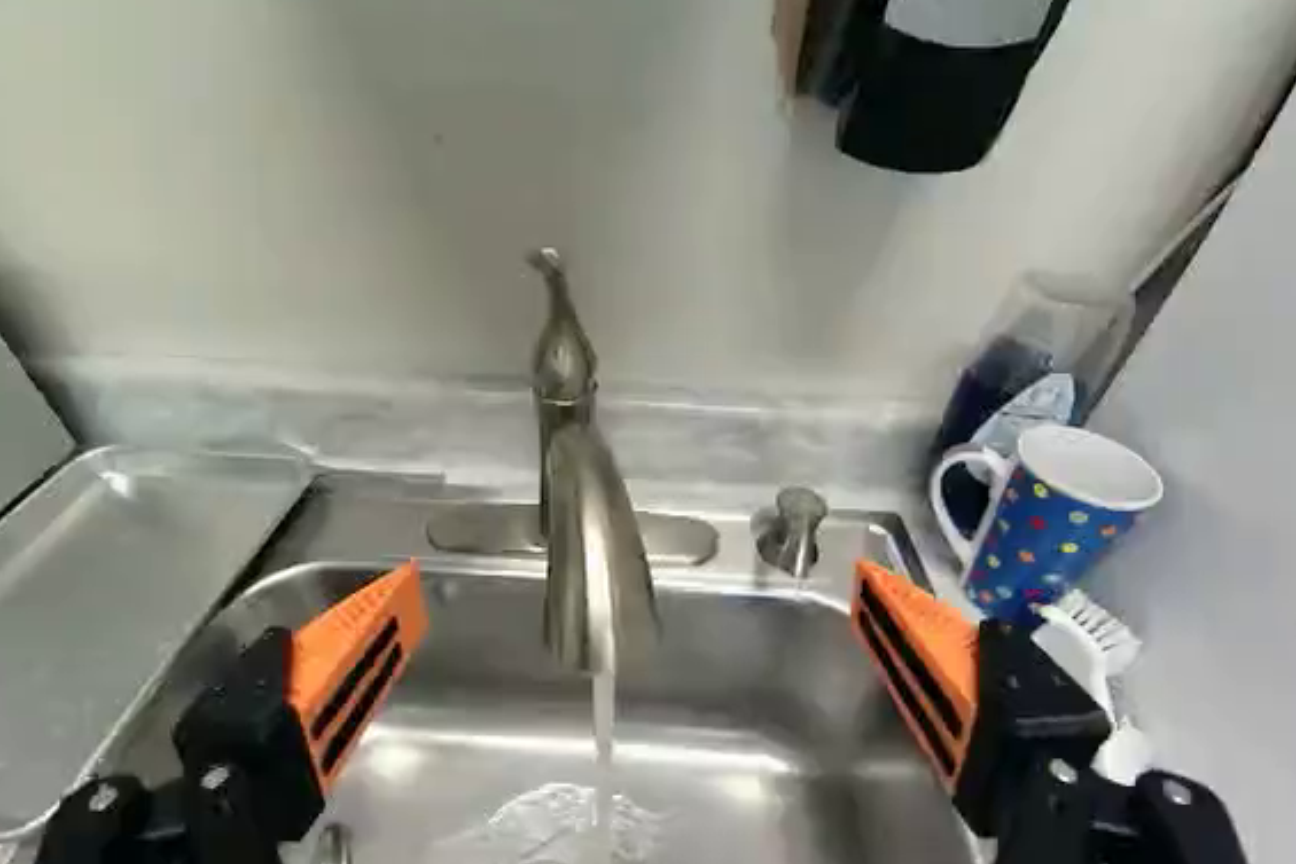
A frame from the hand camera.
1. Roughly where is the faucet relative to the camera, in cm? Use x right, y down, z forward for the axes and give x, y, z.
(-1.7, 4.0, 23.6)
2. Estimate the camera-relative 3D coordinates of the soap dispenser. Units: cm. Axes: x right, y down, z forward.
(16.2, -20.9, 25.8)
3. What is the position of the blue dotted mug expressed in the camera frame? Axes: x right, y down, z forward. Answer in cm.
(28.7, 5.4, 38.0)
